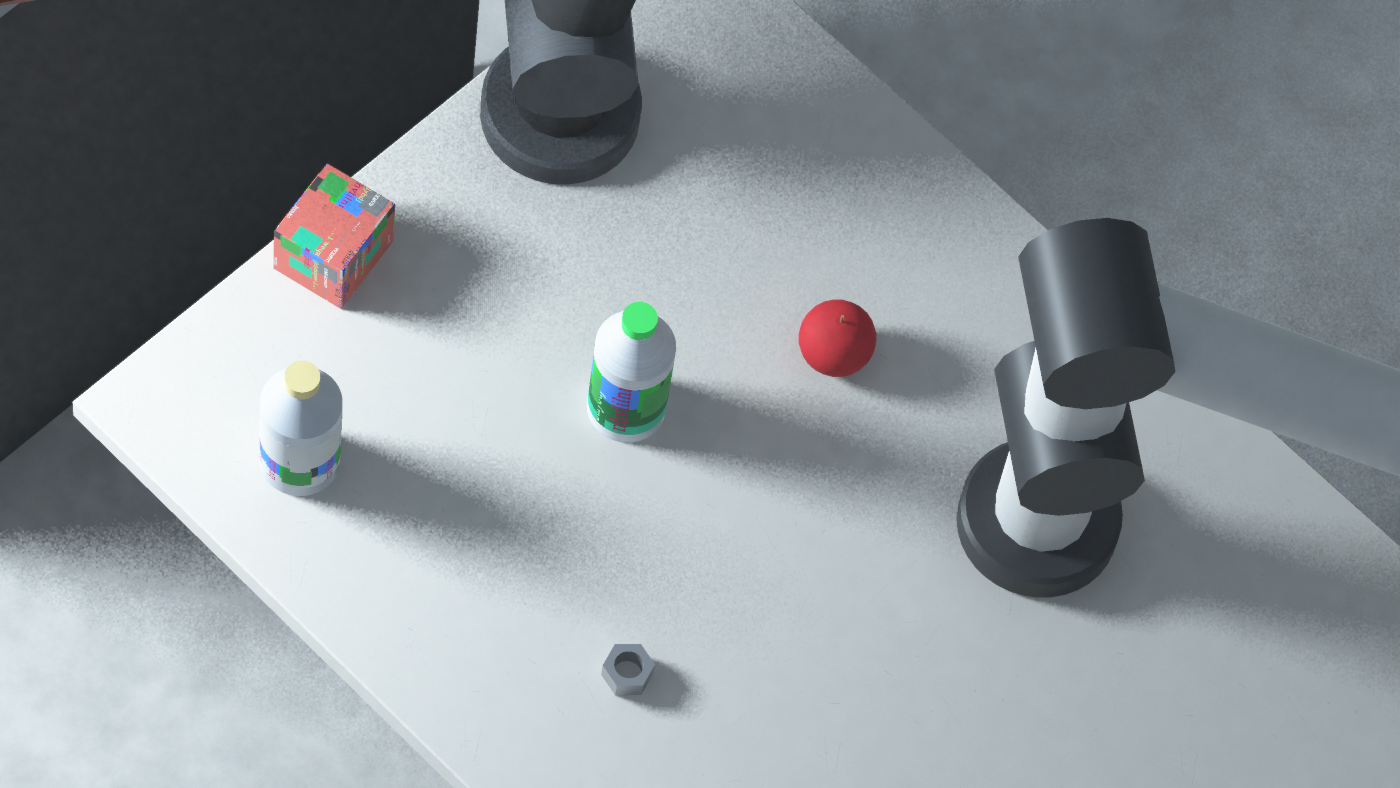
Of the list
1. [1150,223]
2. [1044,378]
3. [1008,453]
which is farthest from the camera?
[1150,223]

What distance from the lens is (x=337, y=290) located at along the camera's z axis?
4.56 m

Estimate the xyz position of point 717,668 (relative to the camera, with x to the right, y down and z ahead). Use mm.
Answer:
(15, 233, 4462)

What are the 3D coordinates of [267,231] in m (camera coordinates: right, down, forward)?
(-0.438, -0.165, 5.324)

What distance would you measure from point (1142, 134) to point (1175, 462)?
971mm

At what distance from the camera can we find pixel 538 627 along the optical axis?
4.47m

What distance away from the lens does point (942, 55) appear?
18.117 ft

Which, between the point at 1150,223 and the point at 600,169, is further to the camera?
the point at 1150,223

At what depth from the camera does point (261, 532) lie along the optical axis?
14.714ft

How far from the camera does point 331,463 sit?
447.6cm

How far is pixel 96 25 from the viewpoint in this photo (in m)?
4.67

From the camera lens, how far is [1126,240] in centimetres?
417.5

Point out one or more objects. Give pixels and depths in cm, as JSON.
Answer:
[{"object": "box", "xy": [333, 236], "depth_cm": 454.1}]

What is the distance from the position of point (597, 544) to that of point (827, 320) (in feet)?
0.92

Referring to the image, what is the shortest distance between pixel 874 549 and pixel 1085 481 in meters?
0.26

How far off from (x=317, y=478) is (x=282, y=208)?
875 mm

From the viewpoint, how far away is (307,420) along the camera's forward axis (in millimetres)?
4398

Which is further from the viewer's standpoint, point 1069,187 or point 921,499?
point 1069,187
